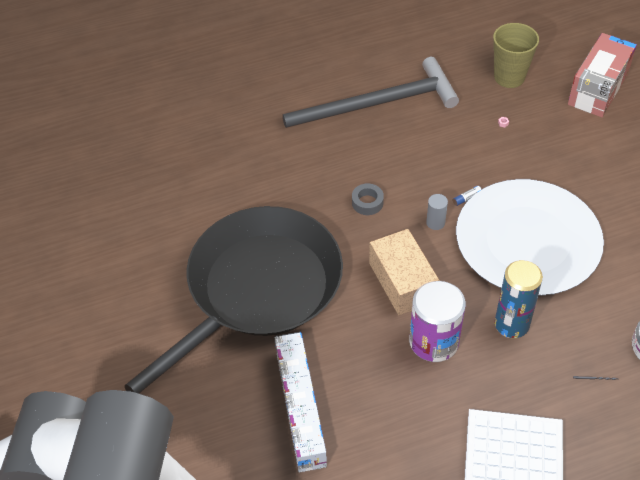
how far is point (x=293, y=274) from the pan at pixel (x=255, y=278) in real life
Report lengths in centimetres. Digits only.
6
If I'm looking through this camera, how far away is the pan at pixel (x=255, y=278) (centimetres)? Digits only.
157
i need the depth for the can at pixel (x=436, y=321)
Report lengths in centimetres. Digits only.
139
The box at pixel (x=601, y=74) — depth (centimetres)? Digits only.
173
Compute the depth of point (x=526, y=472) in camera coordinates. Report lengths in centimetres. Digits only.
135
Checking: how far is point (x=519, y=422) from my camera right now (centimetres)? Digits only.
139
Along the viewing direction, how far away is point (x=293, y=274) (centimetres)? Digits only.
157
